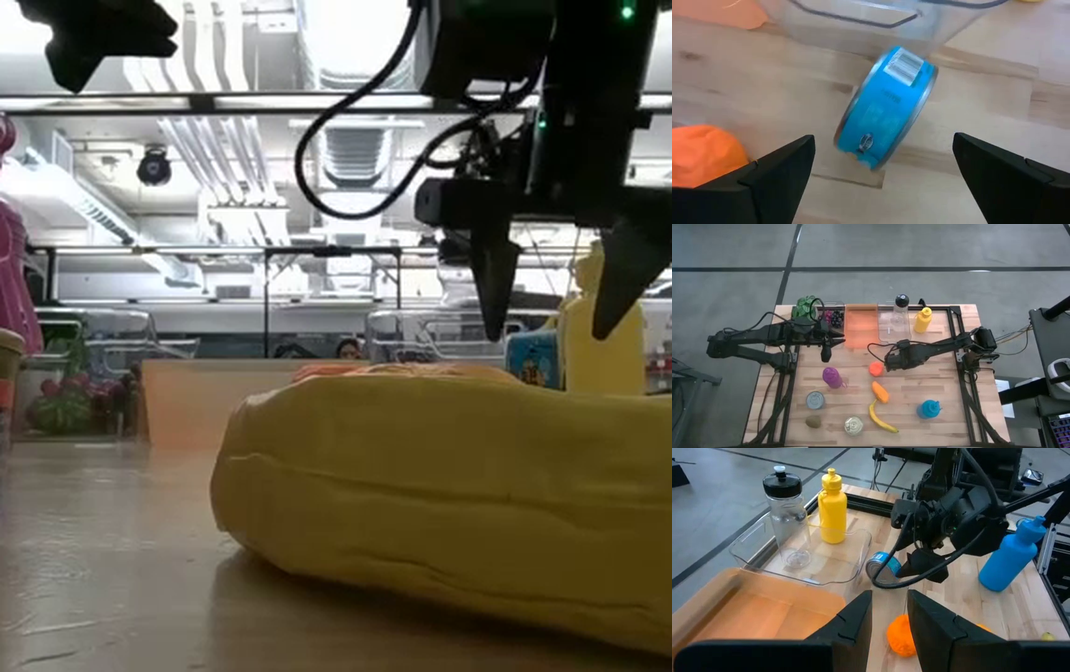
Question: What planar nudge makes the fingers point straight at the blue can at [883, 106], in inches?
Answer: left 0.1 inches, up 0.8 inches

